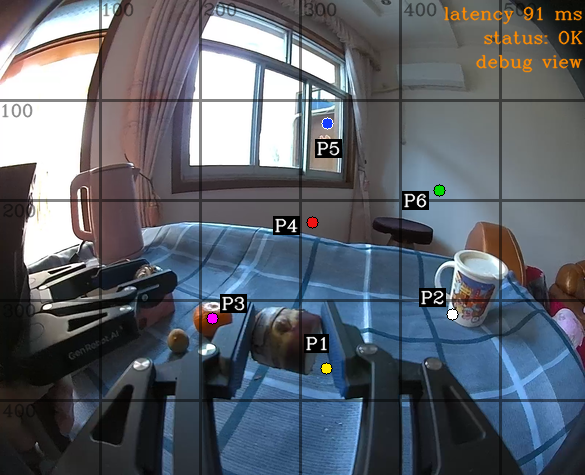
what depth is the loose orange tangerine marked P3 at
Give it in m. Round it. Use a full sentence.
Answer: Relative to the camera, the loose orange tangerine marked P3 sits at a depth of 0.2 metres.
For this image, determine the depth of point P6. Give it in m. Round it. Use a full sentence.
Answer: The z-distance from the camera to point P6 is 1.9 metres.
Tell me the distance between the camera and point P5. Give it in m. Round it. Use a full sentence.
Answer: From where the picture was taken, point P5 is about 2.0 metres away.
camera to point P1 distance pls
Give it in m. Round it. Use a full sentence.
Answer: The camera sees point P1 at a depth of 0.2 metres.
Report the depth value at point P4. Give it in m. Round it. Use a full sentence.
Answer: The camera depth at point P4 is 2.1 metres.
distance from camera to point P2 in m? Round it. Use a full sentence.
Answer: From where the picture was taken, point P2 is about 0.3 metres away.
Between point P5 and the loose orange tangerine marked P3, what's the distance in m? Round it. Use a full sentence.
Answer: Going straight from point P5 to the loose orange tangerine marked P3 covers 2.3 metres.
